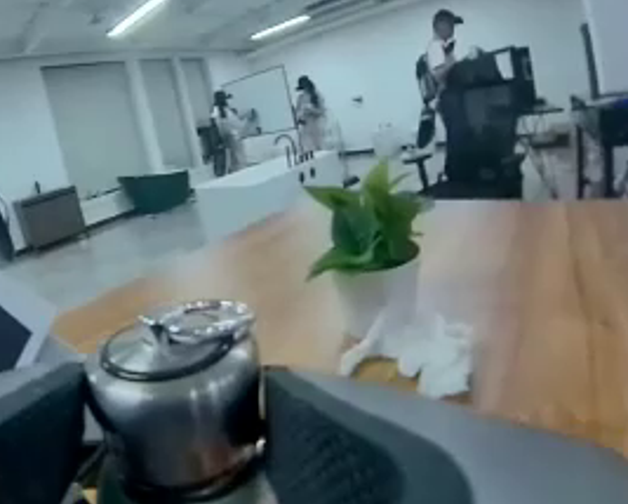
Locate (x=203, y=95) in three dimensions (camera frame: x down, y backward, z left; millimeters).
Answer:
(-2095, -4301, 1384)

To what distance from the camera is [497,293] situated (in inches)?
19.27

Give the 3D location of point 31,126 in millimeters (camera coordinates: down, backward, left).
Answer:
(-1436, -3072, 3233)

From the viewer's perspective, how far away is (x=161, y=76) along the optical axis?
13.221 ft

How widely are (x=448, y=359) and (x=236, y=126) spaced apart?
13.584 ft

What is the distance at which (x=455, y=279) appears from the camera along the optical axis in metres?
0.544

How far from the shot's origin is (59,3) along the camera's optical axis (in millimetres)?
2167

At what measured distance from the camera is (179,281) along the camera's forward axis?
647 millimetres

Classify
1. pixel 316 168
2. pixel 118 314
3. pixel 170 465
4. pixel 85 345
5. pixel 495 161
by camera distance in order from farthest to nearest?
pixel 316 168
pixel 495 161
pixel 118 314
pixel 85 345
pixel 170 465

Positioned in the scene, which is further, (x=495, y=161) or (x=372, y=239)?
(x=495, y=161)

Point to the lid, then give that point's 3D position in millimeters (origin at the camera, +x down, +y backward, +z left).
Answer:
(177,392), at (35, -81, 30)

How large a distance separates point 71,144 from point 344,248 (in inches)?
174.47

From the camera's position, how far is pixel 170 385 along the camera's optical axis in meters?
0.080

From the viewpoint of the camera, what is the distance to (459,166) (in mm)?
2229

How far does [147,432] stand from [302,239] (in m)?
0.721

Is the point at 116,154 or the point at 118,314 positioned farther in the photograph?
the point at 116,154

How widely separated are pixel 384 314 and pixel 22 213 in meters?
4.071

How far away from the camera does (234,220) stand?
292.6cm
